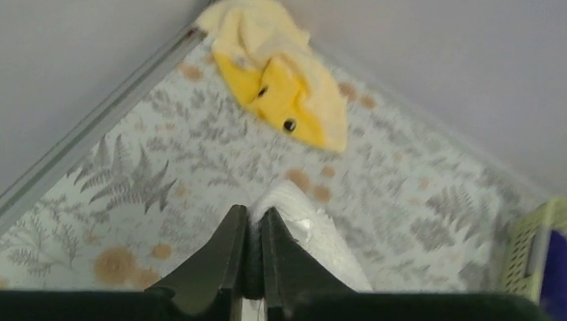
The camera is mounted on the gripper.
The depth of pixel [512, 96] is 64.5 centimetres.
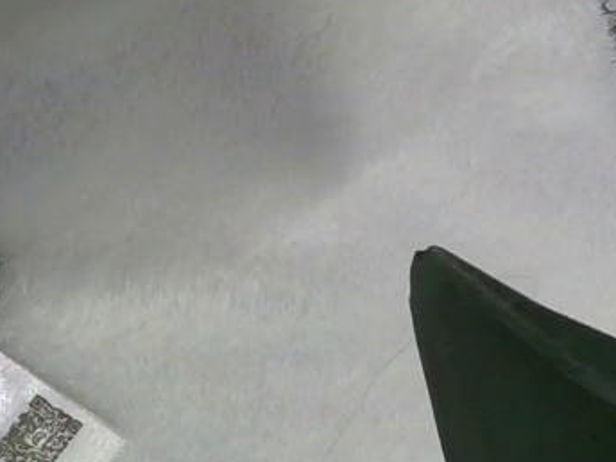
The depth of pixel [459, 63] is 18.7 centimetres.
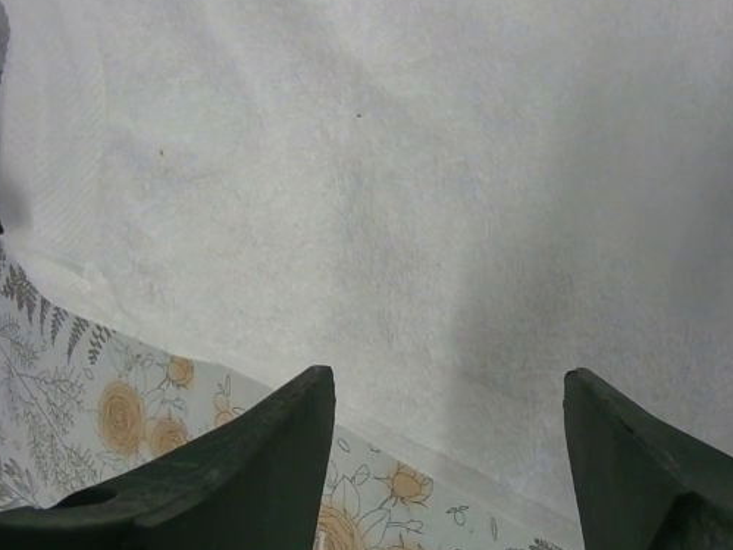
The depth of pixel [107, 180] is 31.5 centimetres.
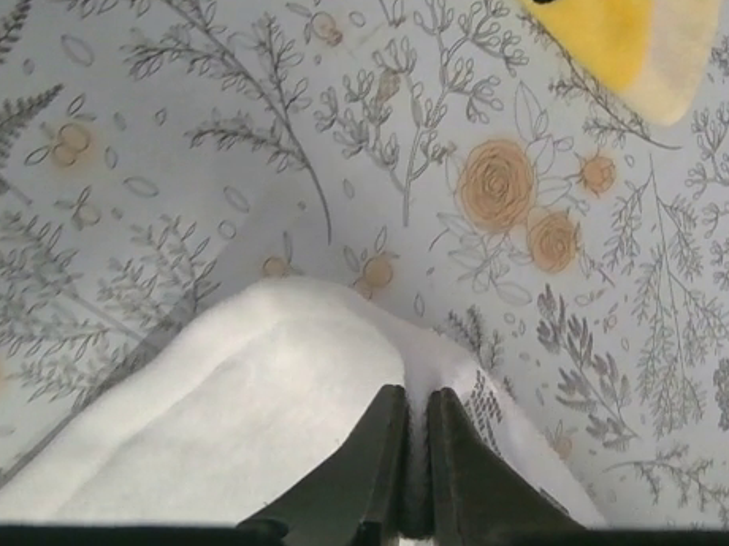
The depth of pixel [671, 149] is 32.7 centimetres.
